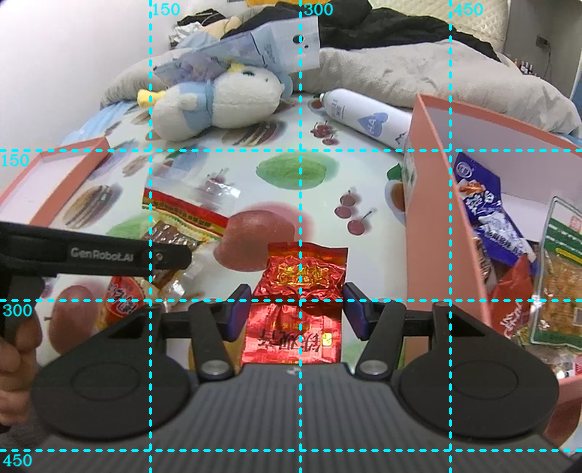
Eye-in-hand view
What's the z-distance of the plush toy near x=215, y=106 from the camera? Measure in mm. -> 383 millimetres
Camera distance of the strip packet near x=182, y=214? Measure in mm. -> 211 millimetres
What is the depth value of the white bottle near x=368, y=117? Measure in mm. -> 375 millimetres
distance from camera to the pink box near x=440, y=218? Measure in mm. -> 158 millimetres
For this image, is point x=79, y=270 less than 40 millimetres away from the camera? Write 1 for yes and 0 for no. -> 0
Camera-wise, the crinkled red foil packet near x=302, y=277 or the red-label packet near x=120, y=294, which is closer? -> the crinkled red foil packet
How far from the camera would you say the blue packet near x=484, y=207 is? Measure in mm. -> 250 millimetres
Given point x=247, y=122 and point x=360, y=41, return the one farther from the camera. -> point x=360, y=41
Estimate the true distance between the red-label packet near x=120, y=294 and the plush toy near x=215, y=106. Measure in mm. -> 322 millimetres
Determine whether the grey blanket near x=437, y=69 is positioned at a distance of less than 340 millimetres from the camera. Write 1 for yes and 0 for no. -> 0
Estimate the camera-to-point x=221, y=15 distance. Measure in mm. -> 1531 millimetres
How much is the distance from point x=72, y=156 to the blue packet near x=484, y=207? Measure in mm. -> 744 millimetres
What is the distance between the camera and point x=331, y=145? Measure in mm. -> 392 millimetres
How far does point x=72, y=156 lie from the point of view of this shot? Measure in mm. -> 434 millimetres
